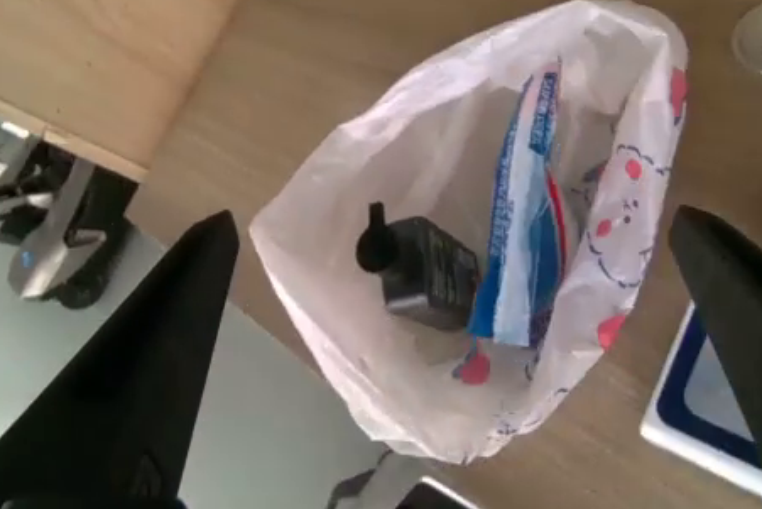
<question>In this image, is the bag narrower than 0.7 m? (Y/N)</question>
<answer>Y</answer>
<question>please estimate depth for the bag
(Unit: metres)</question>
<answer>0.395 m</answer>
